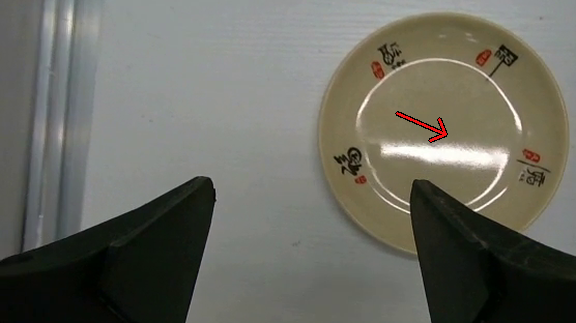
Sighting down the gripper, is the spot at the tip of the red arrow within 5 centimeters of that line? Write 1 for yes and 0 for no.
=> 0
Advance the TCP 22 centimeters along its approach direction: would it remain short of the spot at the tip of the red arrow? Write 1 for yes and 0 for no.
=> 0
